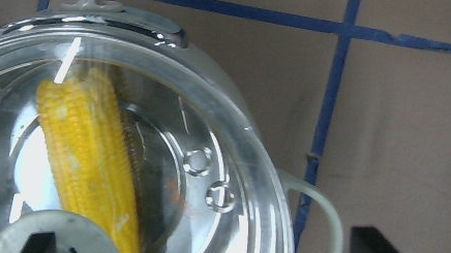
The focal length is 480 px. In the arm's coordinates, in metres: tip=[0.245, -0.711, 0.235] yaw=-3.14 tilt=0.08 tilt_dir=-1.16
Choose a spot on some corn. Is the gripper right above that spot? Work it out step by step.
Corn: at (78, 109)
Going straight down, the gripper lands at: (190, 135)
Offset right in the image ≈ -0.070 m
Offset up in the image ≈ 0.026 m
Image right, in the arm's axes = (cos(yaw), sin(yaw)) = (cos(-3.14), sin(-3.14)) = (-1.000, -0.002)
Image up, in the arm's axes = (-sin(yaw), cos(yaw)) = (0.002, -1.000)
Move = offset right · image right + offset up · image up = -0.070 · (-1.000, -0.002) + 0.026 · (0.002, -1.000) = (0.070, -0.026) m
Target = tip + move = (0.245, -0.711) + (0.070, -0.026) = (0.315, -0.737) m
Distance to move = √(0.070² + (-0.026)²) = 0.075 m
Lined up (within 0.02 m)? 0.075 ≥ 0.02, so no
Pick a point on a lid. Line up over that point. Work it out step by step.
Lid: at (76, 130)
Going straight down, the gripper lands at: (190, 135)
Offset right in the image ≈ -0.072 m
Offset up in the image ≈ 0.013 m
Image right, in the arm's axes = (cos(yaw), sin(yaw)) = (cos(-3.14), sin(-3.14)) = (-1.000, -0.002)
Image up, in the arm's axes = (-sin(yaw), cos(yaw)) = (0.002, -1.000)
Move = offset right · image right + offset up · image up = -0.072 · (-1.000, -0.002) + 0.013 · (0.002, -1.000) = (0.072, -0.013) m
Target = tip + move = (0.245, -0.711) + (0.072, -0.013) = (0.317, -0.724) m
Distance to move = √(0.072² + (-0.013)²) = 0.073 m
Lined up before moving (within 0.02 m)? 0.073 ≥ 0.02, so no
